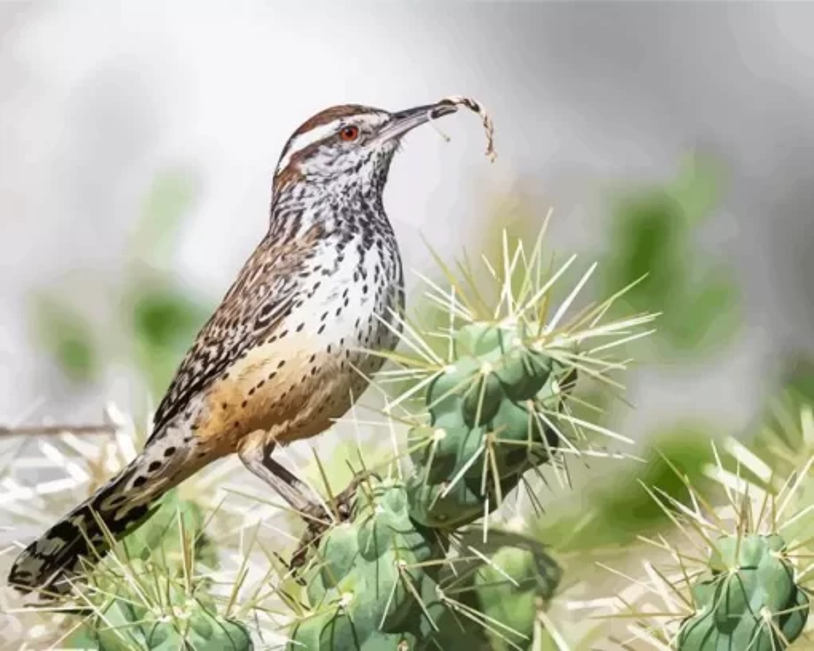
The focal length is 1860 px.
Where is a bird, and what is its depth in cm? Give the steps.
Location: (267, 340)
Opposite edges: (61, 594), (444, 101)
Size in the image = √((444 − 61)² + (594 − 101)²) = 624 px
Physical size ≈ 18.4 cm
Distance from the camera = focal length × physical size ÷ size in the image = 1860 × 18.4 ÷ 624 = 54.8 cm
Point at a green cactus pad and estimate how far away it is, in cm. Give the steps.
Location: (484, 425)
Opposite edges: (431, 525), (529, 342)
Size in the image = √((529 − 431)² + (525 − 342)²) = 208 px
Physical size ≈ 4.9 cm
Distance from the camera = focal length × physical size ÷ size in the image = 1860 × 4.9 ÷ 208 = 43.8 cm
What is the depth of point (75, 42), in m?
0.732
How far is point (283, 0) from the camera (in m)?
0.730
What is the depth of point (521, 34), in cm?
78.9
